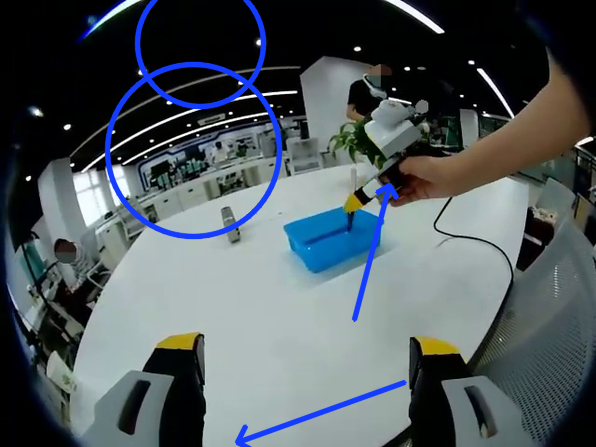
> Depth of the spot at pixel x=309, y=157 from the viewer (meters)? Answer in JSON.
{"answer_m": 2.71}
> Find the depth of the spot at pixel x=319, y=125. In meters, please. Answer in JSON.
{"answer_m": 3.05}
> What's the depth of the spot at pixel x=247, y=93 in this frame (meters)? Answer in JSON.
{"answer_m": 3.54}
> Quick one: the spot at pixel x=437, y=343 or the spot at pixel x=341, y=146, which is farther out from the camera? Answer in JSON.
{"answer": "spot at pixel x=341, y=146"}
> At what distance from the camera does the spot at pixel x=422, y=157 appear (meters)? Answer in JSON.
{"answer_m": 0.22}
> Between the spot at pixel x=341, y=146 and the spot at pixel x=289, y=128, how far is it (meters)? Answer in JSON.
{"answer_m": 4.91}
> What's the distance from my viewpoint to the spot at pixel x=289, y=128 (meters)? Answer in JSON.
{"answer_m": 4.71}
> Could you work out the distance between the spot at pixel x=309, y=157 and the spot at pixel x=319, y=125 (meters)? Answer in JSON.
{"answer_m": 0.92}
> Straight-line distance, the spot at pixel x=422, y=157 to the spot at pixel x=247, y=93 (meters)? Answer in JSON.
{"answer_m": 5.05}
